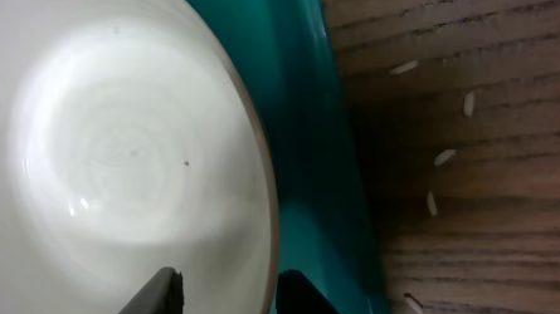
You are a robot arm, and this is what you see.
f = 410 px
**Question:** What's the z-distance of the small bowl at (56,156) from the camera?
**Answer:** 5.1 inches

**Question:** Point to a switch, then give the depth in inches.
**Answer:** No switch in view, so I can't say.

